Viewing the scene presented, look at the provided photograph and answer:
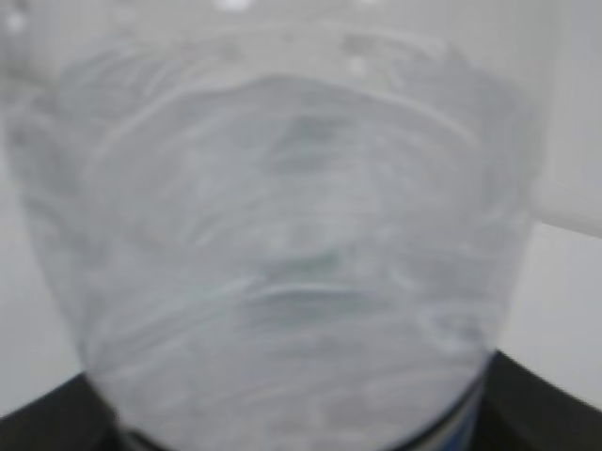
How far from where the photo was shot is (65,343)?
296mm

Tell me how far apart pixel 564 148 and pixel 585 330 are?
14.2cm

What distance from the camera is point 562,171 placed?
0.376m

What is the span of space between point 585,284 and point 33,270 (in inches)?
16.17

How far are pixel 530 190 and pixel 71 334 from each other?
0.365 metres

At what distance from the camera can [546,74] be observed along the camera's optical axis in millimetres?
342

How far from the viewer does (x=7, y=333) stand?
0.993 feet

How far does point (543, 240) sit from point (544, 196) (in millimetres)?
39

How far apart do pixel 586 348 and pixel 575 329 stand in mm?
15

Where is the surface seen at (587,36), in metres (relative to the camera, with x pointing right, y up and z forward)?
(0.194, 0.118, 0.317)

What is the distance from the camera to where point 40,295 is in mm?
331

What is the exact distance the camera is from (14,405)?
0.260 m

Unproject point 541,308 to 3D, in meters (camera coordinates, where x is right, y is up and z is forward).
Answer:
(0.164, -0.069, 0.320)

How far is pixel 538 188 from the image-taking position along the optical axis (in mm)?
393

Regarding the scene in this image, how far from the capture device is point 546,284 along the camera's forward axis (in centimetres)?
33.9

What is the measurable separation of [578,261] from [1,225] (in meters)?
0.473

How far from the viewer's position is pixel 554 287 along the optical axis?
33.7 cm

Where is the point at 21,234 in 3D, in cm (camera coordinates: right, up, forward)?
(-23.5, -2.1, 38.8)

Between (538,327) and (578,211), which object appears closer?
(538,327)
